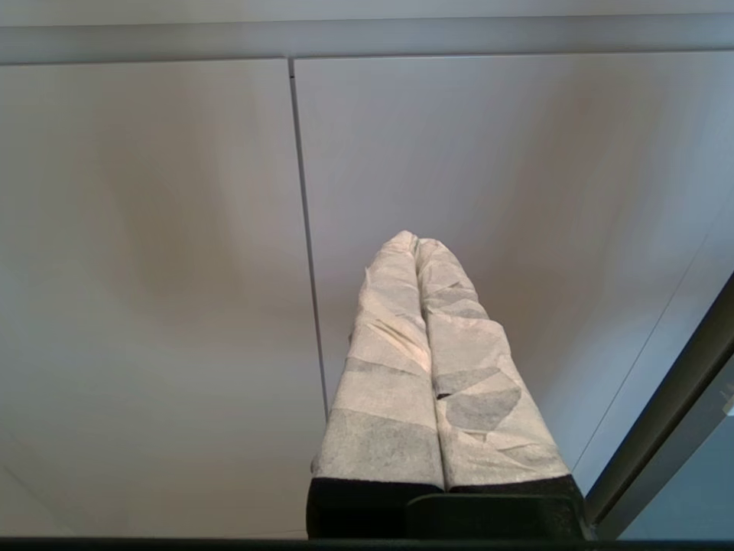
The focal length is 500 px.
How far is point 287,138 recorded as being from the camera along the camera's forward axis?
44.4 cm

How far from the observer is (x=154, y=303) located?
0.56 m

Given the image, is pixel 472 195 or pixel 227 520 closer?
pixel 472 195

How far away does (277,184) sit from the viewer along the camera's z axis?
47.5cm

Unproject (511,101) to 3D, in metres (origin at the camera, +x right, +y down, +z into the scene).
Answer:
(0.127, -0.153, 0.444)

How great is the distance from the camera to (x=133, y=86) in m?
0.40

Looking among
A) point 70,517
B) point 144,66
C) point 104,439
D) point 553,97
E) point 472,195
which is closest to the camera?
point 144,66

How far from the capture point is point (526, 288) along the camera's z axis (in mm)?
609

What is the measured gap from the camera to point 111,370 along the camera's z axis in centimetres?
63.1

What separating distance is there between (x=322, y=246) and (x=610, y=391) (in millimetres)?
558

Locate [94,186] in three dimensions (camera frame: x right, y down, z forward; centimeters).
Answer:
(-24.5, -8.0, 45.4)

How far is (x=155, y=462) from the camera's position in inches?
31.43

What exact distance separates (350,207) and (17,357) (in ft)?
1.43

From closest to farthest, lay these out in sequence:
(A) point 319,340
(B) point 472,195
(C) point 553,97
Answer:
(C) point 553,97 → (B) point 472,195 → (A) point 319,340

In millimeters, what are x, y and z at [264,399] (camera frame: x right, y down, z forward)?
(-145, 176, 712)

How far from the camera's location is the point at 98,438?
0.73m

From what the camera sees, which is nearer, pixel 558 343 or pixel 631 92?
pixel 631 92

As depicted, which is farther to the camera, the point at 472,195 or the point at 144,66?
the point at 472,195

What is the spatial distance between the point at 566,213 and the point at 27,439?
77.9cm

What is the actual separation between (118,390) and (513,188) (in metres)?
0.55

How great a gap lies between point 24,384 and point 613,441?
952mm

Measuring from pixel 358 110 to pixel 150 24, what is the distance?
0.17 meters

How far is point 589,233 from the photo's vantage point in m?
0.56
